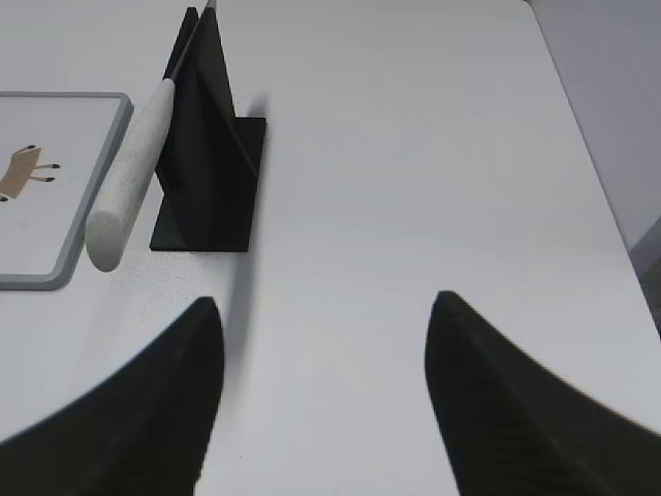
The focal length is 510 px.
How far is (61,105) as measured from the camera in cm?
49.9

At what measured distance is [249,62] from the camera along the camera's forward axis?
0.547 m

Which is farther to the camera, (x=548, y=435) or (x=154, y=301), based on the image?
(x=154, y=301)

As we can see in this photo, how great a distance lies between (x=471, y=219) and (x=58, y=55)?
0.464 metres

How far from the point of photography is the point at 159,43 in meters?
0.563

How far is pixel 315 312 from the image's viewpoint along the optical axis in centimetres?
37.6

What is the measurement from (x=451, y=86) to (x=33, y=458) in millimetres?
521

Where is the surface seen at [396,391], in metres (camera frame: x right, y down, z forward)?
(0.043, 0.109, 0.342)

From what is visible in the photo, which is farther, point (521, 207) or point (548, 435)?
point (521, 207)

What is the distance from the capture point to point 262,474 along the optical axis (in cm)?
31.2

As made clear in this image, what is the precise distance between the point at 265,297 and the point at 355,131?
0.631ft

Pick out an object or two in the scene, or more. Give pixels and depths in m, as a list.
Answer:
- handle (129, 176): 0.259 m

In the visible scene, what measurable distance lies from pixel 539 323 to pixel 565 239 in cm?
8.5

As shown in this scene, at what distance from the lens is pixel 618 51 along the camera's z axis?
0.445 m

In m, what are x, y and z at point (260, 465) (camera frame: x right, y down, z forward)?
(-0.044, 0.146, 0.315)

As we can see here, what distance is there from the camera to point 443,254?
16.00 inches

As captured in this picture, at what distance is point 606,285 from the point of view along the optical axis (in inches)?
15.39
